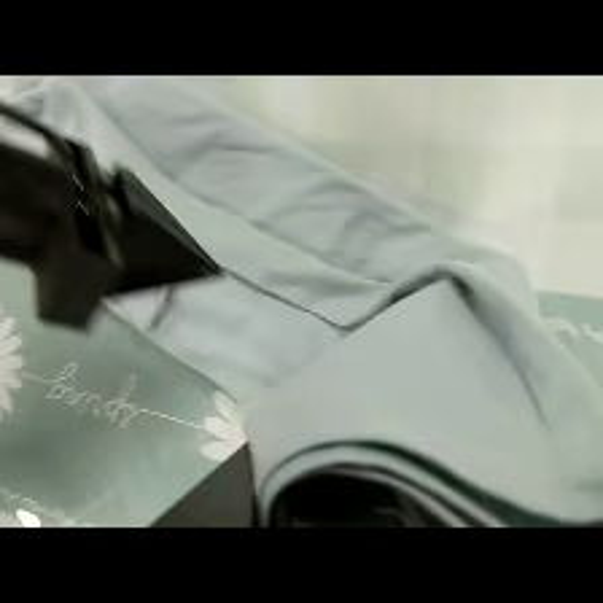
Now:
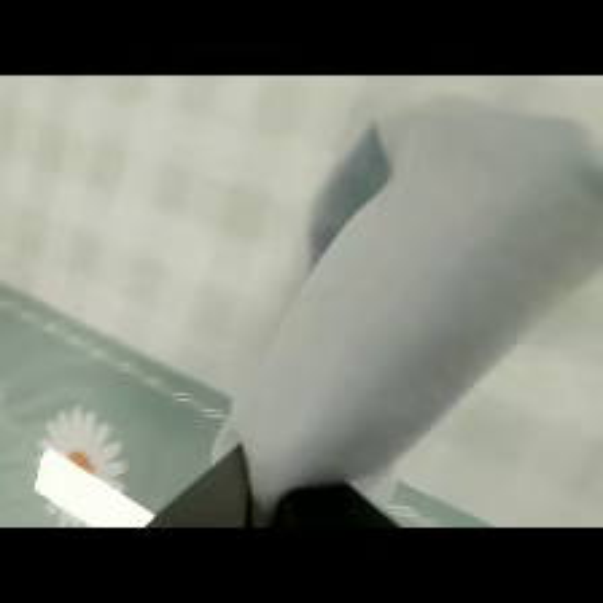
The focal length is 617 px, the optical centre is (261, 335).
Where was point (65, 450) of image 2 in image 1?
out of view
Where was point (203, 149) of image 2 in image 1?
out of view
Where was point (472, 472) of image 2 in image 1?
[330, 228]
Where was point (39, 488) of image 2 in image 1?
out of view
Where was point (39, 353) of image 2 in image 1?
out of view
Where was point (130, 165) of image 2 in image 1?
out of view
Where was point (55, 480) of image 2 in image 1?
out of view
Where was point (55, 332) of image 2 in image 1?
out of view
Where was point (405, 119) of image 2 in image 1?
out of view
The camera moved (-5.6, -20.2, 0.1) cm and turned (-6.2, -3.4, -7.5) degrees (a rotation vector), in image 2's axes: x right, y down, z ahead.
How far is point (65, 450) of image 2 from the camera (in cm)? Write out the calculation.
Match in image 1: out of view, so can't triangulate
Depth ≈ 61.5 cm
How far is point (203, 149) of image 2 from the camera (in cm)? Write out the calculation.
Match in image 1: out of view, so can't triangulate
Depth ≈ 50.6 cm
